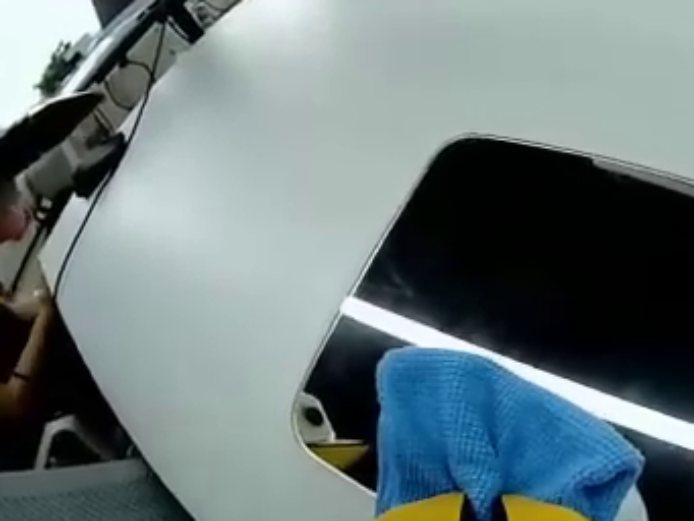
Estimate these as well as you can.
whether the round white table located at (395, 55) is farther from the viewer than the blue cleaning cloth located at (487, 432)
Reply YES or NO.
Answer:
YES
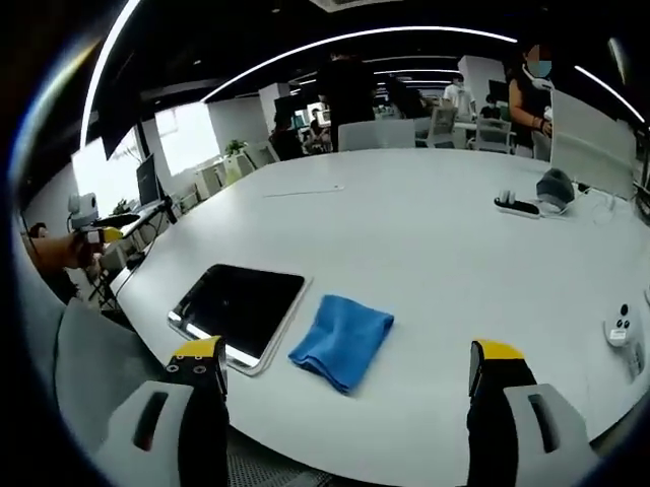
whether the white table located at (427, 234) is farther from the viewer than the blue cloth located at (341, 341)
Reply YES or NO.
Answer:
YES
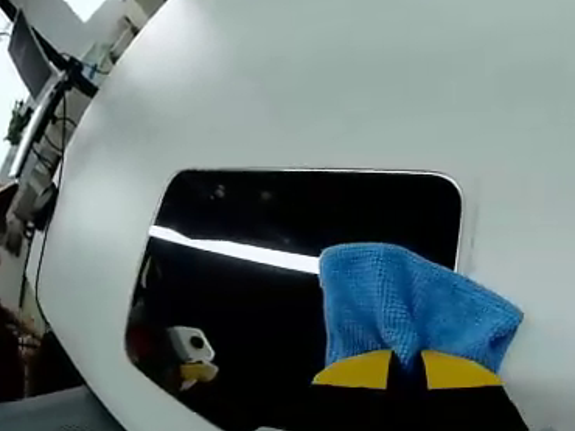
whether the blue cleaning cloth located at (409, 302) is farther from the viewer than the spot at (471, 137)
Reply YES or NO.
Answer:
NO
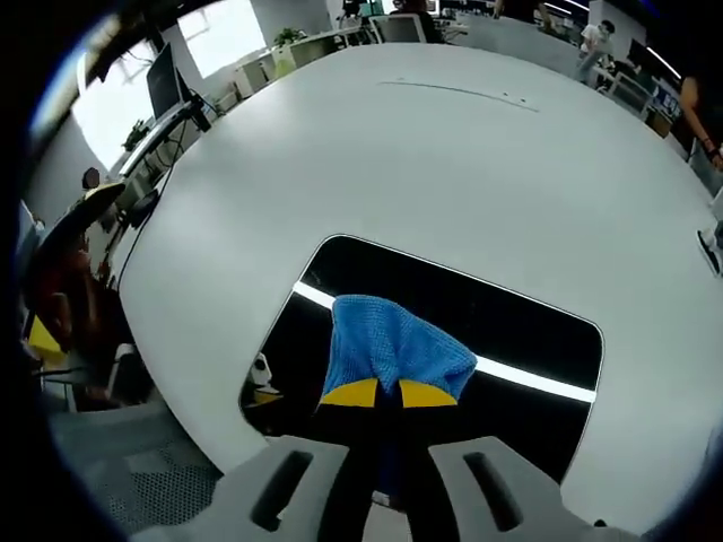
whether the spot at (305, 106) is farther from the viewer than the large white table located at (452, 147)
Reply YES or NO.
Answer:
YES
